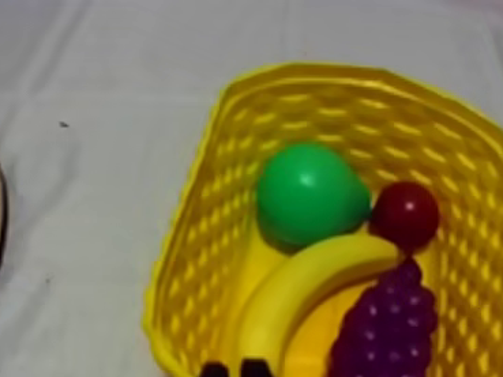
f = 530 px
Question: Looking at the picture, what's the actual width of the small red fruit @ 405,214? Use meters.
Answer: 0.044

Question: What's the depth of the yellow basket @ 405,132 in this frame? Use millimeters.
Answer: 329

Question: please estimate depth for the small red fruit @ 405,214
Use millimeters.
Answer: 331

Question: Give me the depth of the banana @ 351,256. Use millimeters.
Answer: 322

